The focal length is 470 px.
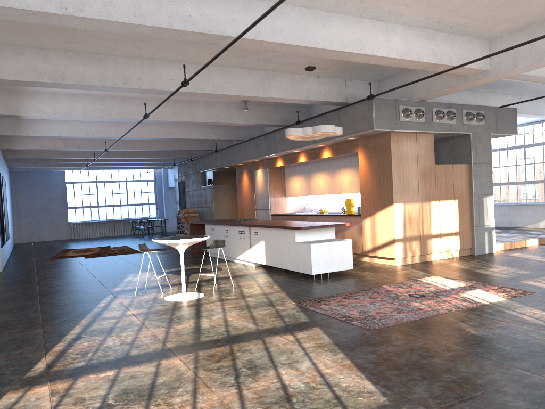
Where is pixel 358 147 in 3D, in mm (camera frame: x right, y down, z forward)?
(1446, -1471, 10351)

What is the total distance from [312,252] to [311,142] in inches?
145

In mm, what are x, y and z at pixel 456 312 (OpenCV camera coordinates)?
(1976, 1172, 5665)

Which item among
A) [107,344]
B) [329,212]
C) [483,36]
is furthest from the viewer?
[329,212]

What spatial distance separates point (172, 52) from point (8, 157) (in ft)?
40.5

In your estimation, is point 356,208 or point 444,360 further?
point 356,208

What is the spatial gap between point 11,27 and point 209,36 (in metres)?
2.89

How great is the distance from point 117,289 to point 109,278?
4.94 feet

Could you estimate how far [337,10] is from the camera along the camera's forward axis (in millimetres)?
6369

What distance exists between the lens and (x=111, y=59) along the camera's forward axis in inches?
306

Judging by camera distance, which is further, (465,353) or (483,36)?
(483,36)

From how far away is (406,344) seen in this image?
454 cm

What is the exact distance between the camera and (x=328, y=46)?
6.40 meters

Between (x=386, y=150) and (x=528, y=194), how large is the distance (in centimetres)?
989

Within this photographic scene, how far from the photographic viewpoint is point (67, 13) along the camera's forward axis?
190 inches

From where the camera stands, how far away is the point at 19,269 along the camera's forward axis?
12.3 m

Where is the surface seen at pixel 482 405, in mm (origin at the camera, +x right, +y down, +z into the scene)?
(1287, 1287, 3182)

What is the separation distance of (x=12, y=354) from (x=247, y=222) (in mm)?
6658

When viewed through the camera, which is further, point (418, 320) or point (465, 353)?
point (418, 320)

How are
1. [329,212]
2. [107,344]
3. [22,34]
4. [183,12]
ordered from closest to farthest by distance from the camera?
[107,344] < [183,12] < [22,34] < [329,212]

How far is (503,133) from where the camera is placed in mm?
10951

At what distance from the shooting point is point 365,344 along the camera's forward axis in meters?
4.61

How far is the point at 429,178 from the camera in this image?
9.94 meters
